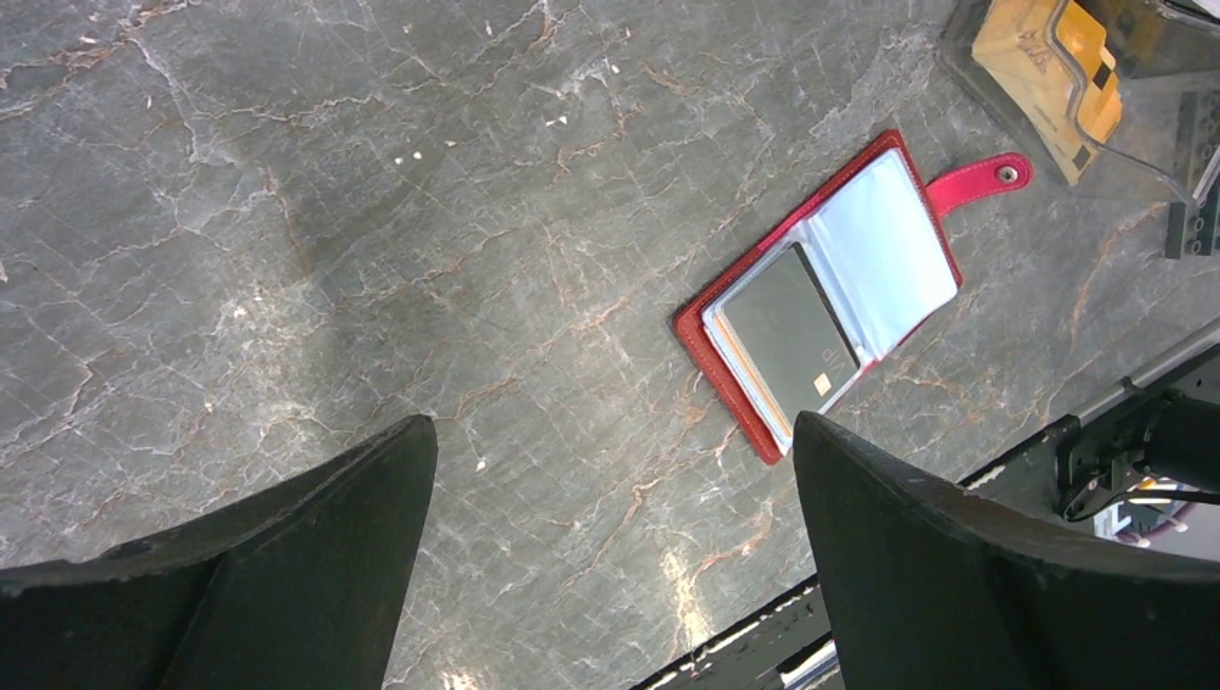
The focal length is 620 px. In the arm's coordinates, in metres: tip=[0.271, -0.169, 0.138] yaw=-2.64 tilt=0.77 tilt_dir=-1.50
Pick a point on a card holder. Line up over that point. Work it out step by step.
Card holder: at (862, 236)
Spot straight below the gripper: (503, 336)
Offset right in the image ~ 0.185 m
Offset up in the image ~ 0.039 m
Image right, in the arm's axes = (cos(yaw), sin(yaw)) = (cos(-2.64), sin(-2.64)) = (-0.877, -0.481)
Image up, in the arm's axes = (-sin(yaw), cos(yaw)) = (0.481, -0.877)
Move = offset right * image right + offset up * image up = 0.185 * (-0.877, -0.481) + 0.039 * (0.481, -0.877) = (-0.143, -0.123) m
New position = tip + move = (0.271, -0.169) + (-0.143, -0.123) = (0.128, -0.292) m
Length of the move = sqrt((-0.143)**2 + (-0.123)**2) = 0.189 m
Lined up already (within 0.02 m)? 0.189 >= 0.02, so no
